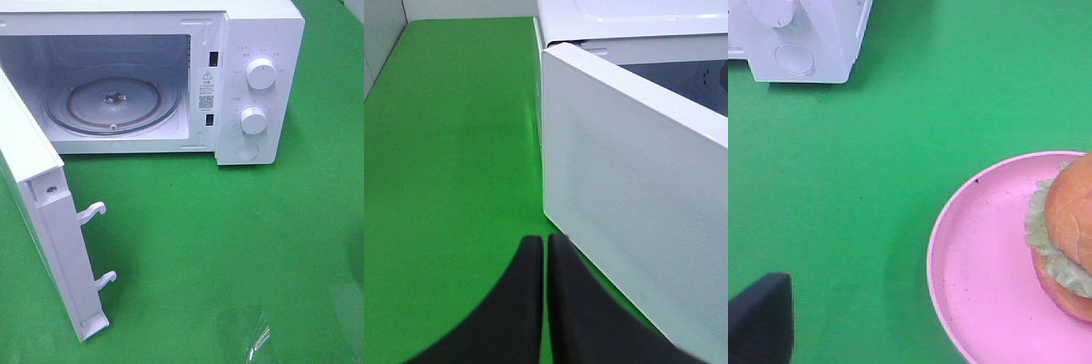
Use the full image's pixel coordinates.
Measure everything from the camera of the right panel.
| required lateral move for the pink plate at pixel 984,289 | Right. |
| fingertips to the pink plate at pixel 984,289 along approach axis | 0.225 meters. |
